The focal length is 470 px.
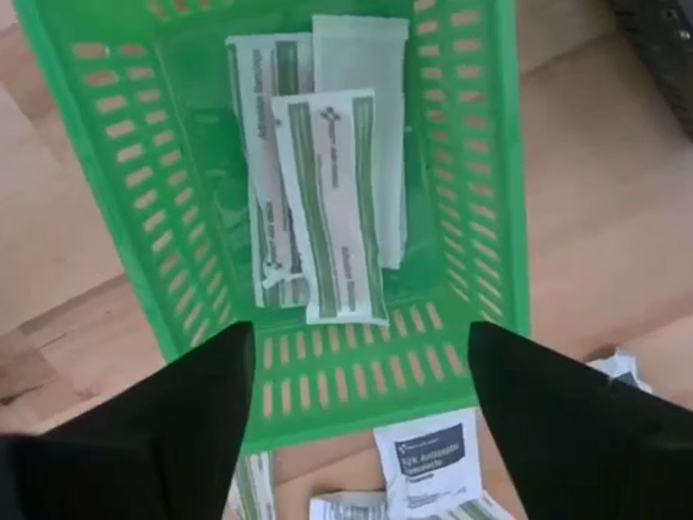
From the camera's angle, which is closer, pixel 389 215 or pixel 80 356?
pixel 389 215

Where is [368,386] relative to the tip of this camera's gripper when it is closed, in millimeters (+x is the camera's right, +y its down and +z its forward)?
(3, 26, 62)

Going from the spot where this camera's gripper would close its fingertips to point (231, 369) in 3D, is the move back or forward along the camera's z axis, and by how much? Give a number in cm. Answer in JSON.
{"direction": "back", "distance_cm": 2.6}

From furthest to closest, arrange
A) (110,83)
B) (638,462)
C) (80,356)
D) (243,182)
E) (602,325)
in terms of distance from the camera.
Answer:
1. (602,325)
2. (80,356)
3. (243,182)
4. (110,83)
5. (638,462)

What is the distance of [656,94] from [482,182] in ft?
0.310

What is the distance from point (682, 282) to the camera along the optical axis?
0.221 meters

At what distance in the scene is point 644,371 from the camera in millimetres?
241

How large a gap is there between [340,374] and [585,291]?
12.2cm

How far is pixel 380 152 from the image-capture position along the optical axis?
0.546 ft

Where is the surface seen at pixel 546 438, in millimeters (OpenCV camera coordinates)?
(33, 29, 78)

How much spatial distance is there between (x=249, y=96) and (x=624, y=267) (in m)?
0.178

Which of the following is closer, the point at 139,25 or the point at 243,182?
the point at 139,25

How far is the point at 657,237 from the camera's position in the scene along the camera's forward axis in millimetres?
210

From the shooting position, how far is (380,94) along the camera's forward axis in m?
0.160

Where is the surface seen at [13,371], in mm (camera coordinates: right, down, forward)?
(-150, 50, 201)

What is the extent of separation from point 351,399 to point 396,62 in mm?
118

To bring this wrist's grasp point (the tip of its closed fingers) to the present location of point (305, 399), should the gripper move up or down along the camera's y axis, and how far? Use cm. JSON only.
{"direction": "down", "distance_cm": 3.1}

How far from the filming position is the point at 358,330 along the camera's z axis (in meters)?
0.191

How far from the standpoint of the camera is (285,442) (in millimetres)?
163

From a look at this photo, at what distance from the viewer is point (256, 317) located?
0.198 m

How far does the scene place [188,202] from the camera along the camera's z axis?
0.165 meters

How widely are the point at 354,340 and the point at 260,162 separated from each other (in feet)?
0.256

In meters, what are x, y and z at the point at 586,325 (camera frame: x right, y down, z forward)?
(0.113, 0.031, 0.225)

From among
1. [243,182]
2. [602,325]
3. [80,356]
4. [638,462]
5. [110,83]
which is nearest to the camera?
[638,462]

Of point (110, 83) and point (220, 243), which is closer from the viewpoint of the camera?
point (110, 83)

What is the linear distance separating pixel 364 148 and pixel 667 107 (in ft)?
0.401

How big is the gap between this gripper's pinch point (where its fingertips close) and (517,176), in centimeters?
6.4
